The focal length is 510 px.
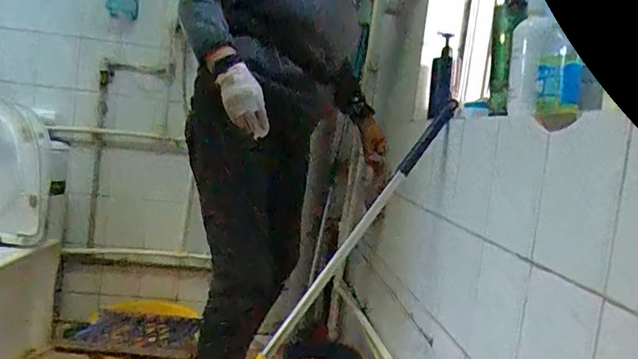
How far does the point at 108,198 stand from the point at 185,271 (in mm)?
481

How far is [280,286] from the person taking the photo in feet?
5.046

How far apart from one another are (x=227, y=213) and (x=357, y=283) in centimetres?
54.7

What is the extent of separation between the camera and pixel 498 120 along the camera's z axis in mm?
887

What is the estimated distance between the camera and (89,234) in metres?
1.923

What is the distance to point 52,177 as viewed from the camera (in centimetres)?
174.4

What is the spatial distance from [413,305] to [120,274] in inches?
51.33

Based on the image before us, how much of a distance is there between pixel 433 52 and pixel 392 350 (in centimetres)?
74.4

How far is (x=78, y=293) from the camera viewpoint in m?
1.951

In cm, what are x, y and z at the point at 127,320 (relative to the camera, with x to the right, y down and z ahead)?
(-50.9, 37.4, 135.9)

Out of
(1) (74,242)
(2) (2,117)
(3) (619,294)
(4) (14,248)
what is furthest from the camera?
(1) (74,242)

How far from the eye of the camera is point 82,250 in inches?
72.96

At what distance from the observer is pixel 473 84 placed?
4.357ft

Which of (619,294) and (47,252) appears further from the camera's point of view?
(47,252)

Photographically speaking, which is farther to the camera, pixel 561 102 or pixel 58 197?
pixel 58 197

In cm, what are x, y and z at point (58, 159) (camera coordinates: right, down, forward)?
(-88.4, -6.9, 173.9)

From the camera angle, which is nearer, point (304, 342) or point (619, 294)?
point (619, 294)

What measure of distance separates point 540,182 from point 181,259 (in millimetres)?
1585

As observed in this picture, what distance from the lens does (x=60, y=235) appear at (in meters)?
1.770

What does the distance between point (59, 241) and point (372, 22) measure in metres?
1.302

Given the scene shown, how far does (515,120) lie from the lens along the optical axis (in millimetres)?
816

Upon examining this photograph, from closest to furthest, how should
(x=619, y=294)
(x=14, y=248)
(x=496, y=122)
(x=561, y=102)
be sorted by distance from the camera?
(x=619, y=294) → (x=561, y=102) → (x=496, y=122) → (x=14, y=248)

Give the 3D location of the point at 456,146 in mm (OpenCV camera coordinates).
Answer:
(279, -66, 1040)
